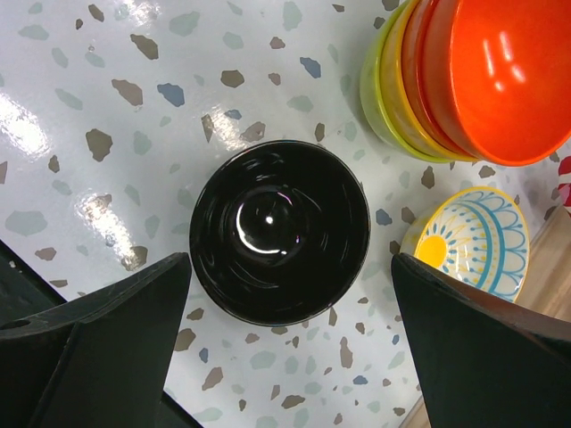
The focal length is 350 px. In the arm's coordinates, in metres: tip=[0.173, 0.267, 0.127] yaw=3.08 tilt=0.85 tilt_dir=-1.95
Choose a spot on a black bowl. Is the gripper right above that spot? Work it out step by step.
Black bowl: pixel (280, 225)
Spot straight below the gripper: (241, 233)
Gap right in the image ~ 0.028 m
Gap up in the image ~ 0.005 m
Image right, in the arm's axes = (cos(yaw), sin(yaw)) = (cos(3.08), sin(3.08)) = (-0.998, 0.062)
Image up, in the arm's axes = (-sin(yaw), cos(yaw)) = (-0.062, -0.998)
Move = gap right * image right + gap up * image up = 0.028 * (-0.998, 0.062) + 0.005 * (-0.062, -0.998) = (-0.028, -0.003) m
New position = tip + move = (0.173, 0.267) + (-0.028, -0.003) = (0.145, 0.264) m
Distance to move = sqrt((-0.028)**2 + (-0.003)**2) = 0.028 m
Lined up (within 0.02 m)? 0.028 >= 0.02, so no
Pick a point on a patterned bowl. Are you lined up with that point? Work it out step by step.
Patterned bowl: pixel (473, 236)
Spot straight below the gripper: (241, 233)
Gap right in the image ~ 0.210 m
Gap up in the image ~ -0.012 m
Image right, in the arm's axes = (cos(yaw), sin(yaw)) = (cos(3.08), sin(3.08)) = (-0.998, 0.062)
Image up, in the arm's axes = (-sin(yaw), cos(yaw)) = (-0.062, -0.998)
Move = gap right * image right + gap up * image up = 0.210 * (-0.998, 0.062) + (-0.012) * (-0.062, -0.998) = (-0.209, 0.025) m
New position = tip + move = (0.173, 0.267) + (-0.209, 0.025) = (-0.036, 0.292) m
Distance to move = sqrt((-0.209)**2 + 0.025**2) = 0.210 m
Lined up (within 0.02 m)? 0.210 >= 0.02, so no
